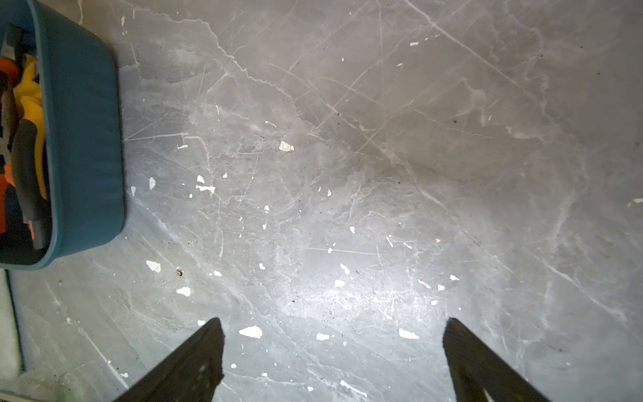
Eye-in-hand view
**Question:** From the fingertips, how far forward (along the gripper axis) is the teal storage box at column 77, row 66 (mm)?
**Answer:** About 187 mm.

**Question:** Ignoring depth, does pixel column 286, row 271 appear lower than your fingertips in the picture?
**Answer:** No.

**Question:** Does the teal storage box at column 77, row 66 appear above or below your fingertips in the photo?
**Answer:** Above.

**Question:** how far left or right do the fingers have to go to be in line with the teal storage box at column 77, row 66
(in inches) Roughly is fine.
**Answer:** Left by 10 in.

